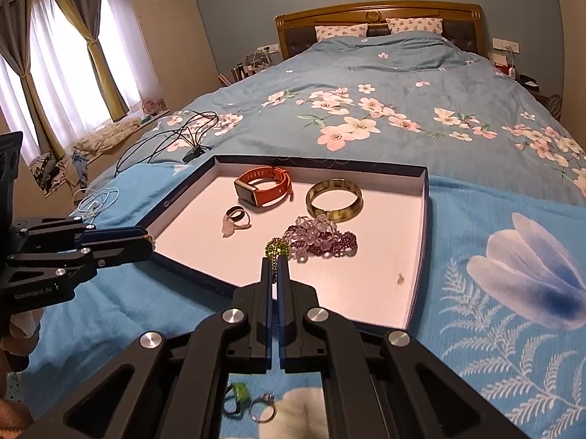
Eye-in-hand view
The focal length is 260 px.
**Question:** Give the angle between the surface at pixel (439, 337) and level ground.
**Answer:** 0 deg.

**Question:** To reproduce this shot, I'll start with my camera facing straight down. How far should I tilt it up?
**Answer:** 49 deg.

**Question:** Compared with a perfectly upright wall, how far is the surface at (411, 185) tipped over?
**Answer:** 27 deg.

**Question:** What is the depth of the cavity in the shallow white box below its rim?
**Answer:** 2 cm.

